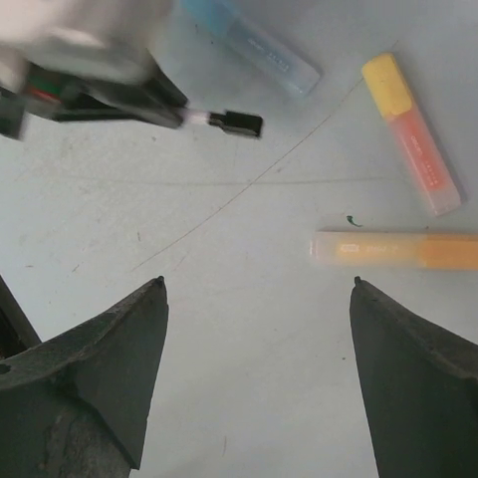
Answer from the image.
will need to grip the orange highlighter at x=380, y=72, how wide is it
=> It measures about 21 millimeters.
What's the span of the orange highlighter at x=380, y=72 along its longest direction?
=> Best guess, 116 millimeters.
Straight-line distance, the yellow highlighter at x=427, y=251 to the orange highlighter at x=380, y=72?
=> ~125 millimeters
